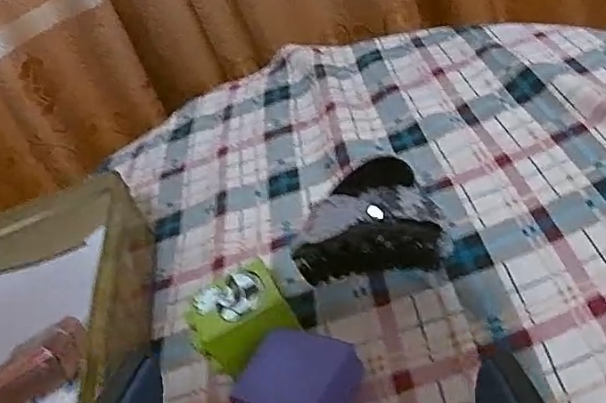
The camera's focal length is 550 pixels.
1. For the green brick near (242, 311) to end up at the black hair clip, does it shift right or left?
right
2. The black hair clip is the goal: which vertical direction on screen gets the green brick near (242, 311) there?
up
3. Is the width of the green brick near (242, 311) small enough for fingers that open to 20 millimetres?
no
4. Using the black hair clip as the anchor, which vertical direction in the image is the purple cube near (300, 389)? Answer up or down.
down
